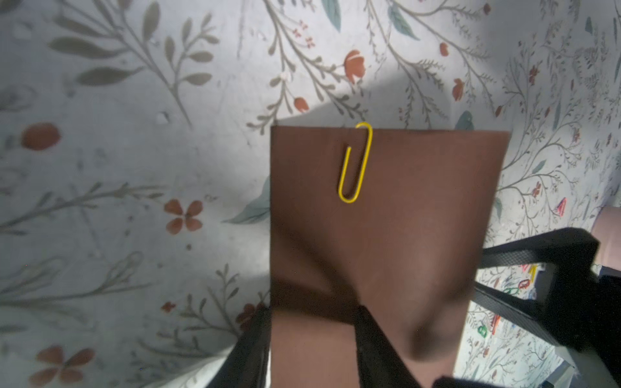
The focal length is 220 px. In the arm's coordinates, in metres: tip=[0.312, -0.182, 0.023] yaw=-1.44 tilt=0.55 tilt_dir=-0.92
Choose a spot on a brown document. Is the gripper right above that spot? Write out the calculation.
Brown document: pixel (331, 257)
Going straight down, the gripper lands at: (305, 309)
Offset right in the image ≈ 0.013 m
Offset up in the image ≈ 0.021 m
Image right, in the arm's axes = (cos(yaw), sin(yaw)) = (cos(-1.44), sin(-1.44)) = (0.130, -0.991)
Image up, in the arm's axes = (-sin(yaw), cos(yaw)) = (0.991, 0.130)
Move = offset right · image right + offset up · image up = 0.013 · (0.130, -0.991) + 0.021 · (0.991, 0.130) = (0.023, -0.010) m
Target = tip + move = (0.312, -0.182) + (0.023, -0.010) = (0.335, -0.192) m
Length of the move = √(0.023² + (-0.010)²) = 0.025 m
Lined up (within 0.02 m)? 0.025 ≥ 0.02, so no
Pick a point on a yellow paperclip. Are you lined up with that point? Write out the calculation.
Yellow paperclip: pixel (361, 124)
Going straight down, the gripper lands at: (305, 309)
Offset right in the image ≈ 0.032 m
Offset up in the image ≈ 0.077 m
Image right, in the arm's axes = (cos(yaw), sin(yaw)) = (cos(-1.44), sin(-1.44)) = (0.130, -0.991)
Image up, in the arm's axes = (-sin(yaw), cos(yaw)) = (0.991, 0.130)
Move = offset right · image right + offset up · image up = 0.032 · (0.130, -0.991) + 0.077 · (0.991, 0.130) = (0.080, -0.022) m
Target = tip + move = (0.312, -0.182) + (0.080, -0.022) = (0.392, -0.204) m
Length of the move = √(0.080² + (-0.022)²) = 0.083 m
Lined up (within 0.02 m)? 0.083 ≥ 0.02, so no
